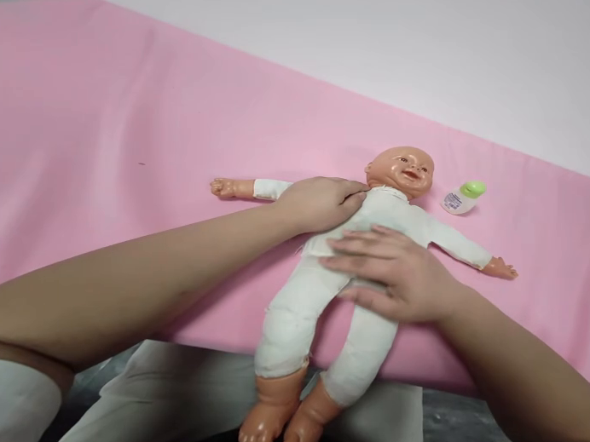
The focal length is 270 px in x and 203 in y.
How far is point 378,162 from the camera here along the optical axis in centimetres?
41.7

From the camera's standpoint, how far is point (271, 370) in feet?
0.905

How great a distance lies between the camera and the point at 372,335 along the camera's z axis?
0.897ft

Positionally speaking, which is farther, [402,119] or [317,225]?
[402,119]

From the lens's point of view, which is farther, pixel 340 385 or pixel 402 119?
pixel 402 119

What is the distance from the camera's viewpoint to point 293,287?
308 mm

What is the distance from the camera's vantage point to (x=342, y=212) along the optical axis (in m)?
0.354

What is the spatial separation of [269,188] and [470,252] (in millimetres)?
338

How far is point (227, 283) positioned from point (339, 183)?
0.208m

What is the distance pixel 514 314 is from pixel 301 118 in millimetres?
638

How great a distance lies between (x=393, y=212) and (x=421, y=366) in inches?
9.83

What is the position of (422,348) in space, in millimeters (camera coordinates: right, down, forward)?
(152, 206, 309)

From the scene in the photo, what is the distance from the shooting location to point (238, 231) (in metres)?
0.323

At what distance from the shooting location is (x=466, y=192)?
0.396 metres

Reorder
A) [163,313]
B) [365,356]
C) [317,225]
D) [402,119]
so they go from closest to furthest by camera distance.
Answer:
[365,356]
[163,313]
[317,225]
[402,119]

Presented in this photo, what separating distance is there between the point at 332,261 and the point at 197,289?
0.424 ft

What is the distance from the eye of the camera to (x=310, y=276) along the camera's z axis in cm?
31.2

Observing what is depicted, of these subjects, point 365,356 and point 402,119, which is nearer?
point 365,356

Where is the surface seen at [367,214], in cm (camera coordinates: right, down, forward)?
(9.9, -1.2, 36.6)

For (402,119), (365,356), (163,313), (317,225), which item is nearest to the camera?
(365,356)

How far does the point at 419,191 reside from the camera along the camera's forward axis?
0.377 metres

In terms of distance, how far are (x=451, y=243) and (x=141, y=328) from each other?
377mm

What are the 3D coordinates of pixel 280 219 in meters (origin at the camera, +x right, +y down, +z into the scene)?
(-0.013, -0.004, 0.334)
